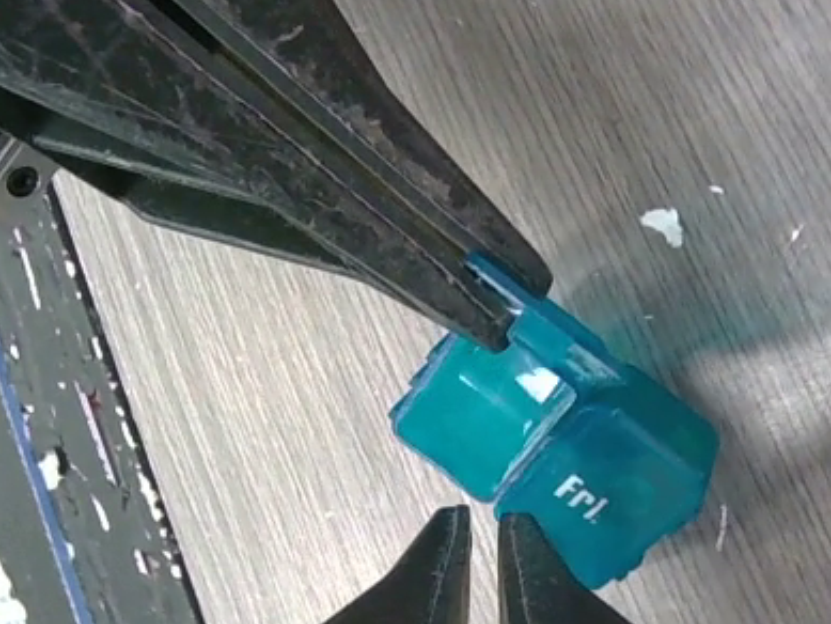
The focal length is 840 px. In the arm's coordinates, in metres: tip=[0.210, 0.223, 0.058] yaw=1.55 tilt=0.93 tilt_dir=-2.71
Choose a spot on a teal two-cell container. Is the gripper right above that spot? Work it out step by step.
Teal two-cell container: at (552, 430)
Spot straight below the gripper: (594, 494)
Offset right in the picture ≈ 0.010 m, ignoring height (the point only appears left of the landing spot because of the viewpoint)
Offset up in the picture ≈ 0.017 m
Picture right, in the arm's axes = (cos(yaw), sin(yaw)) = (cos(1.55), sin(1.55)) = (0.021, 1.000)
Picture up, in the arm's axes = (-sin(yaw), cos(yaw)) = (-1.000, 0.021)
Move = offset right × picture right + offset up × picture up = 0.010 × (0.021, 1.000) + 0.017 × (-1.000, 0.021) = (-0.017, 0.010) m
Target = tip + move = (0.210, 0.223) + (-0.017, 0.010) = (0.193, 0.233) m
Distance to move = √((-0.017)² + 0.010²) = 0.01972 m
Lined up (within 0.02 m)? 0.01972 < 0.02, so yes
